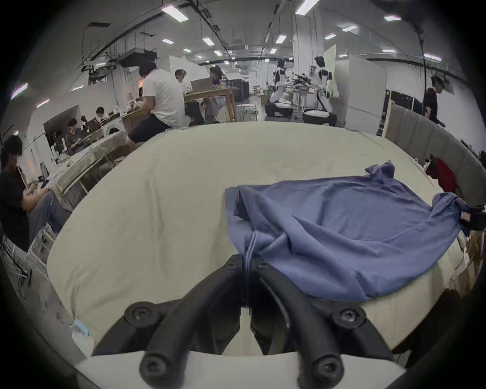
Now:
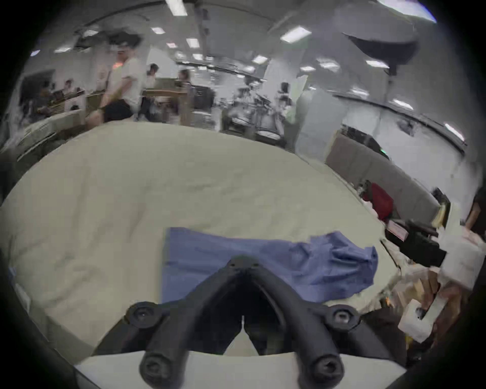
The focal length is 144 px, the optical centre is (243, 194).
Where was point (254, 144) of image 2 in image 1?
[317, 128]
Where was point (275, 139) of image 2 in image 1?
[324, 117]
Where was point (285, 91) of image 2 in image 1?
[322, 65]
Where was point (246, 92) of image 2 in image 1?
[282, 74]
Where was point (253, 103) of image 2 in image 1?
[292, 84]
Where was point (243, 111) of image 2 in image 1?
[283, 94]
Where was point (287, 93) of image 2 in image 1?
[324, 67]
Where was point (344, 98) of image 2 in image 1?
[378, 60]
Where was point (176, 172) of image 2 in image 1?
[263, 176]
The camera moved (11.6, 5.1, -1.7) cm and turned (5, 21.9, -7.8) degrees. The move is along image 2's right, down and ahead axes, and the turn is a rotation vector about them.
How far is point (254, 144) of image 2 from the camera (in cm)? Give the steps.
In image 1: (317, 128)
Lens distortion: too large to triangulate
Depth by eye ~ 98.0 cm
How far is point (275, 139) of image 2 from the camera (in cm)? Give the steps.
In image 1: (324, 117)
Lens distortion: too large to triangulate
Depth by eye ~ 284.9 cm
